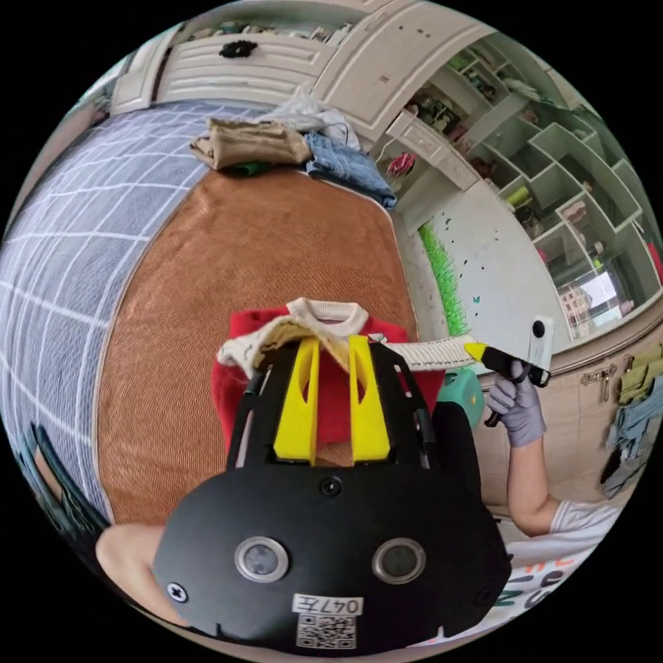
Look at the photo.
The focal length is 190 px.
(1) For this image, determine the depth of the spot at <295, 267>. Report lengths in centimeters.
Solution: 68.5 centimeters.
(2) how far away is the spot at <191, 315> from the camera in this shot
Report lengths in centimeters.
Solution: 46.8 centimeters.
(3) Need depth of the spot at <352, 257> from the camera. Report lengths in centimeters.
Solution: 83.6 centimeters.
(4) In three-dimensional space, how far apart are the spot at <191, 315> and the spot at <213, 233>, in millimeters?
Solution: 339 millimeters.
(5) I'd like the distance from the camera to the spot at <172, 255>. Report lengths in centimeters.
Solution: 48.5 centimeters.
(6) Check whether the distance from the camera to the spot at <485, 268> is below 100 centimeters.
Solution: Nope.
